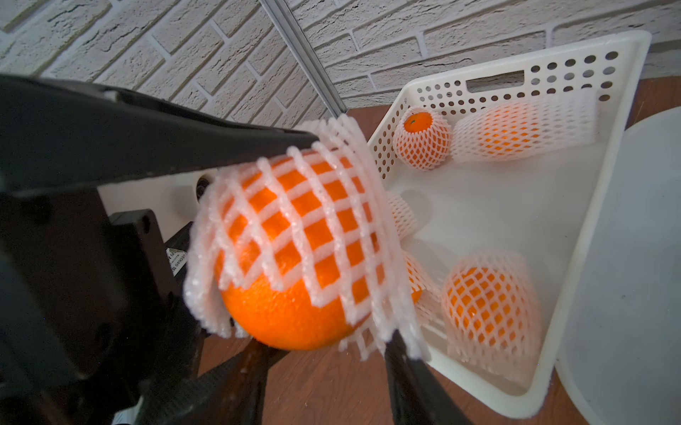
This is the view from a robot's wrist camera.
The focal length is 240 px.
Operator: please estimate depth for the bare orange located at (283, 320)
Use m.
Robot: roughly 0.070 m
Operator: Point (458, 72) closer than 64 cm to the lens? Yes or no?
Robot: yes
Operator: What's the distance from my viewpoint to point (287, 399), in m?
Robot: roughly 0.301 m
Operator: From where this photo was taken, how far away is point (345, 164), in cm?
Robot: roughly 8.9 cm
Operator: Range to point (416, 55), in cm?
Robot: roughly 44.9 cm
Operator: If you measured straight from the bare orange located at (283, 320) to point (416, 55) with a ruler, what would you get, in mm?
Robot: roughly 516 mm
